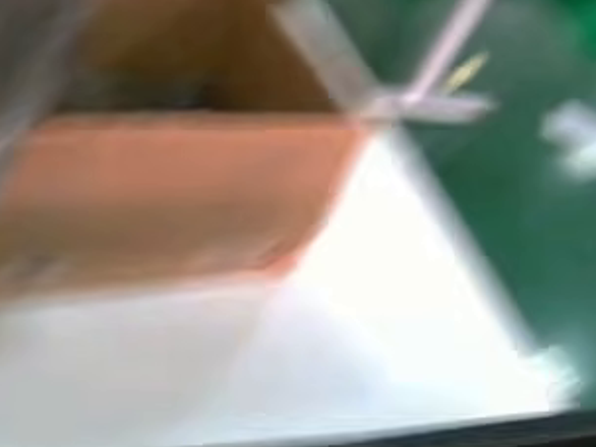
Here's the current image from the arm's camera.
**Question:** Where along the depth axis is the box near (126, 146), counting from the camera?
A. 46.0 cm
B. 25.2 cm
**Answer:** A.

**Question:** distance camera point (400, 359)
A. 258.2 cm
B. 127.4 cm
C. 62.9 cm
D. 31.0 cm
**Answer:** C.

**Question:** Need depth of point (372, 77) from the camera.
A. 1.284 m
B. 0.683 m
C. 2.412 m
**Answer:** C.

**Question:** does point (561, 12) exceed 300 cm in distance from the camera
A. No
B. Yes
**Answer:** A.

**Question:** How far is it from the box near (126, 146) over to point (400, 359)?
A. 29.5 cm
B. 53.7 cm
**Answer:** A.

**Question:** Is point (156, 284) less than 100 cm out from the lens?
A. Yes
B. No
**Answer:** A.

